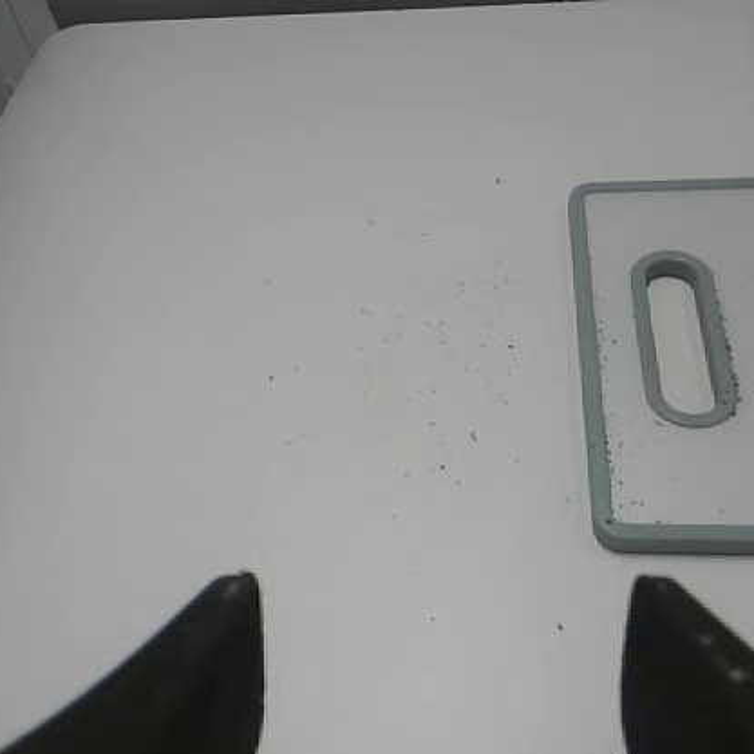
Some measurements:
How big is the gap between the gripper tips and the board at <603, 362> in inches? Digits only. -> 12.6
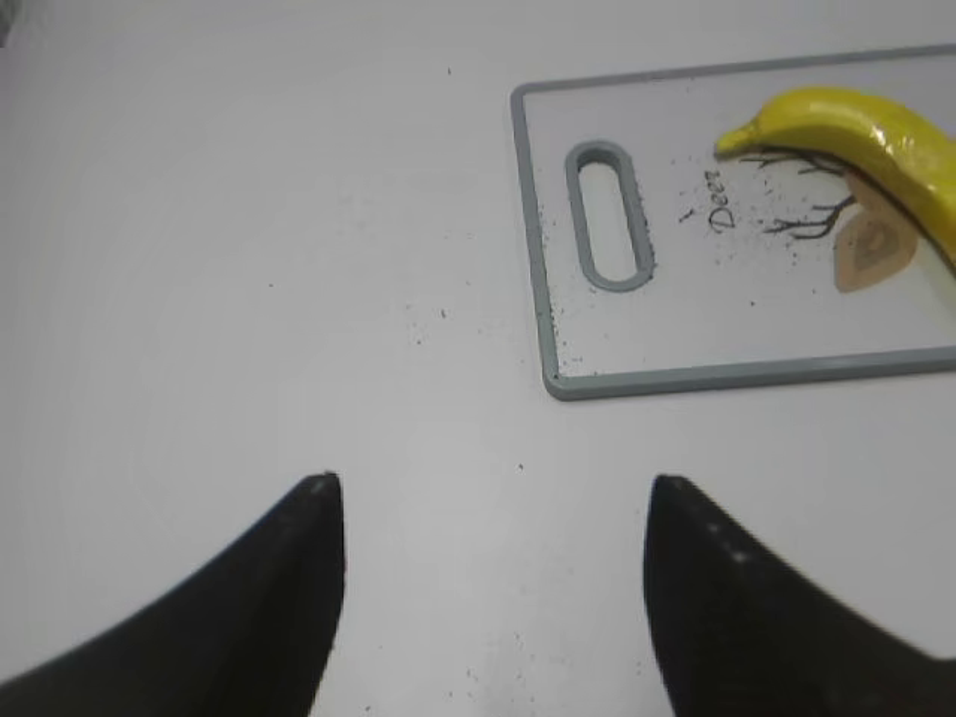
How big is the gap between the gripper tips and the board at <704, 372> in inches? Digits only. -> 10.7
